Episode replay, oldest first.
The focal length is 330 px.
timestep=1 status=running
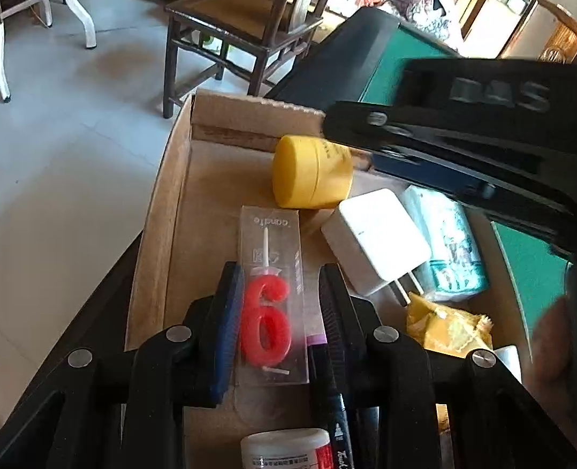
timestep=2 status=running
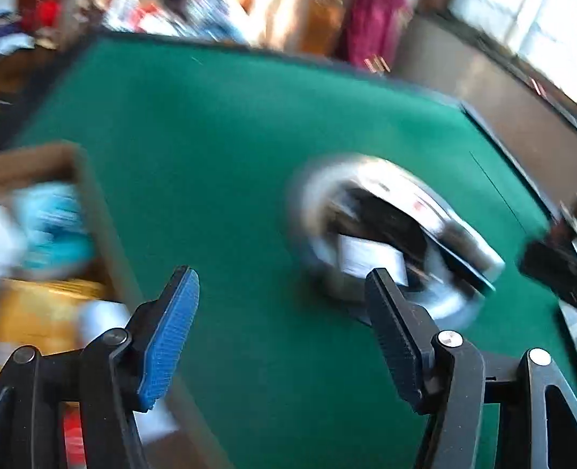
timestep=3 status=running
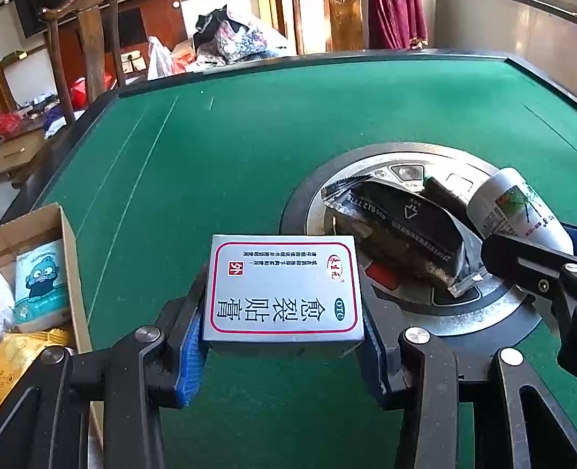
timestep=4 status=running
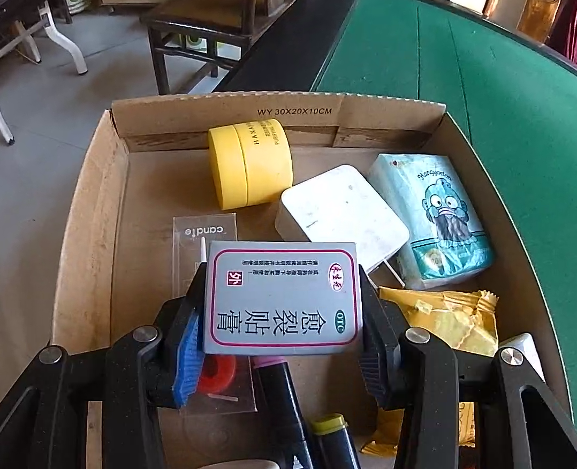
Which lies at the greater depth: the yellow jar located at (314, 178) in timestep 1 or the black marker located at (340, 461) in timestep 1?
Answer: The yellow jar
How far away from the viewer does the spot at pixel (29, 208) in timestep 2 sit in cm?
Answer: Approx. 18.6 centimeters
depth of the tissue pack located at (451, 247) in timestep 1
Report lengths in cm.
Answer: Approx. 18.5 centimeters
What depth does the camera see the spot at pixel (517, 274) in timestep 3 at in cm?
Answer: Approx. 11.0 centimeters
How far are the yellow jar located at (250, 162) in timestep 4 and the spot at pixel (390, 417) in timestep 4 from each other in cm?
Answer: Approx. 11.8 centimeters
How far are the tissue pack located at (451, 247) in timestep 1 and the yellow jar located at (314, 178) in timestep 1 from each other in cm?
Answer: Approx. 9.7 centimeters
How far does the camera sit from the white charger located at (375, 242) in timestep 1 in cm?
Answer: Approx. 16.3 centimeters
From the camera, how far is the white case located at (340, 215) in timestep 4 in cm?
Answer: Approx. 14.3 centimeters
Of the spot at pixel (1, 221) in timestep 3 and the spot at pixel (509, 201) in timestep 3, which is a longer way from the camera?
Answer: The spot at pixel (1, 221) in timestep 3
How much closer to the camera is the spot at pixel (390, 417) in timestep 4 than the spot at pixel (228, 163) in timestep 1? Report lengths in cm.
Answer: 7.6 centimeters
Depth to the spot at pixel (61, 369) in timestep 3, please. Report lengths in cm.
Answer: Approx. 6.2 centimeters
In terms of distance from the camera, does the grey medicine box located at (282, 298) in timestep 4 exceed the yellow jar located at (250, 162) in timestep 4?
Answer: No
